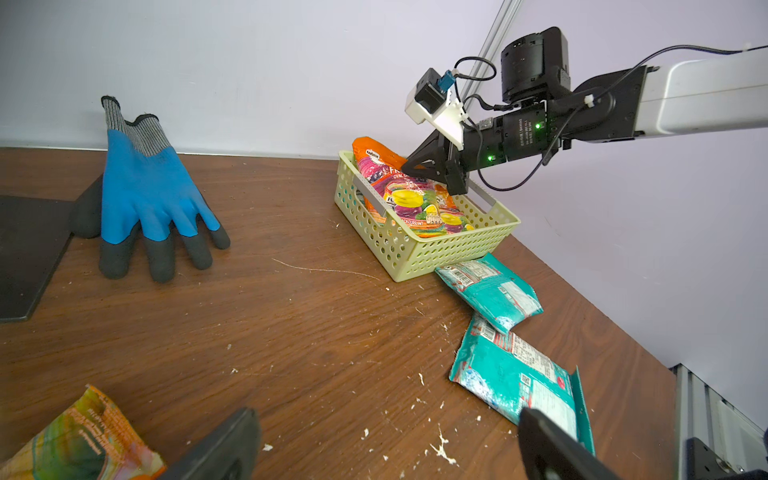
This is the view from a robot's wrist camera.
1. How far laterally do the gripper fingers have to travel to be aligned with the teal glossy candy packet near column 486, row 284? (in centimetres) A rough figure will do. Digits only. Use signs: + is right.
+16
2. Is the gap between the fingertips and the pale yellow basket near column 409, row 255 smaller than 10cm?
No.
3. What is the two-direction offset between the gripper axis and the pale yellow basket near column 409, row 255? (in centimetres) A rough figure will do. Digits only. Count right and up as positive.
[+3, -7]
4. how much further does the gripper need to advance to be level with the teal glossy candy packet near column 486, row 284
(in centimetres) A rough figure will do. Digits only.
30
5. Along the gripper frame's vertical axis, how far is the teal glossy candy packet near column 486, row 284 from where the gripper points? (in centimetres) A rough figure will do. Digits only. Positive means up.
-13
